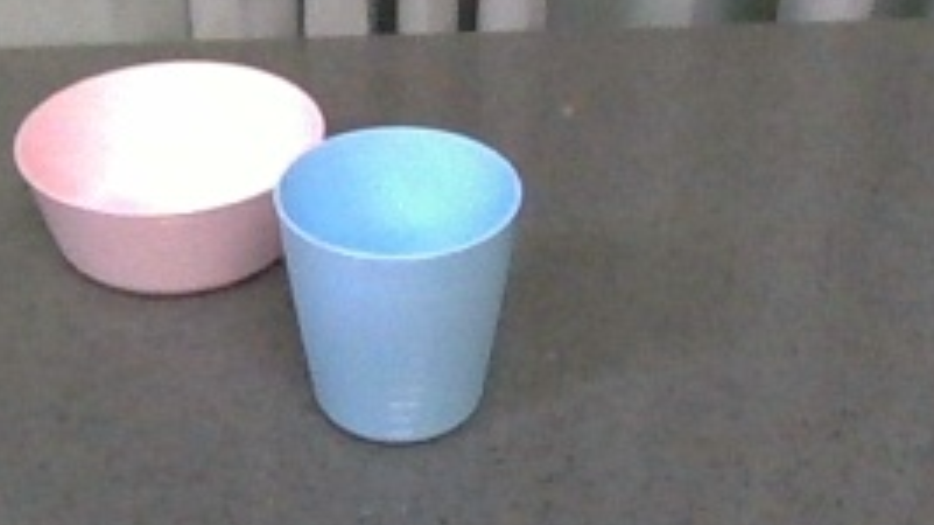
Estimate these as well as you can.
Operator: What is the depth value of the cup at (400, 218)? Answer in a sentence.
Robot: The cup at (400, 218) has a depth from the camera of 46.9 cm.
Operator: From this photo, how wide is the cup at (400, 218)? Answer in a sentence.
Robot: In reality, the cup at (400, 218) is 6.5 cm wide.
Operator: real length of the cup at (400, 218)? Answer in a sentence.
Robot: Measured end to end, the cup at (400, 218) is approximately 10.4 cm.
